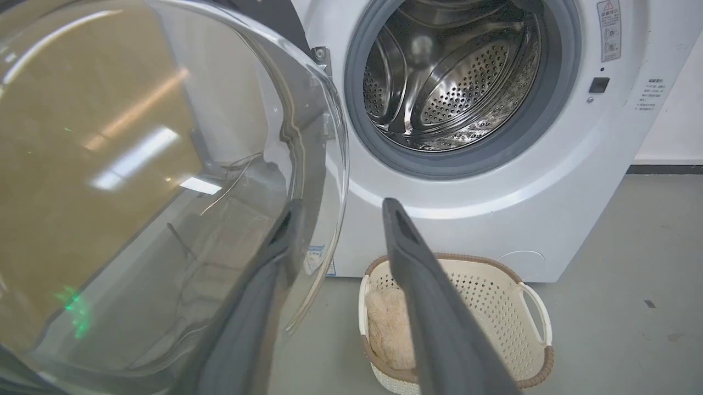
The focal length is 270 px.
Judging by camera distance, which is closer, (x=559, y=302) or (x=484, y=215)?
(x=484, y=215)

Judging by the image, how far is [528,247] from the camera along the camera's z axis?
0.558 m

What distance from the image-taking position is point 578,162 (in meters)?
0.436

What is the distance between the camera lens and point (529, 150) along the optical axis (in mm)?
453

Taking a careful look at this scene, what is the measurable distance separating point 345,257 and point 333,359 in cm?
21.1

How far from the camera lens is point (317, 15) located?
365mm

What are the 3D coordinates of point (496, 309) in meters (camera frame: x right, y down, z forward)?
(0.305, 0.247, 0.551)

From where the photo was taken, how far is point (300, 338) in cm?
59.4

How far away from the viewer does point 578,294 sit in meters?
0.629

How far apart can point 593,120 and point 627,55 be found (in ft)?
0.327

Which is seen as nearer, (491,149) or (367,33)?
(367,33)

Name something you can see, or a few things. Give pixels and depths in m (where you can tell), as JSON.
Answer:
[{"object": "glass", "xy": [165, 165]}, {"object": "machine", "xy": [494, 219], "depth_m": 0.519}]

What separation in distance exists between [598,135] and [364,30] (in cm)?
40.1

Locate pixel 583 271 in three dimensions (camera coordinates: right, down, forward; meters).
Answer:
(0.611, 0.211, 0.676)

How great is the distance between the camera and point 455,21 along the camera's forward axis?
64.6cm

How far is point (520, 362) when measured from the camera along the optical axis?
1.437 ft

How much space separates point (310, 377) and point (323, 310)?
146mm

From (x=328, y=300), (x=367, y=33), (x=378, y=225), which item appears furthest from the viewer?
(x=328, y=300)
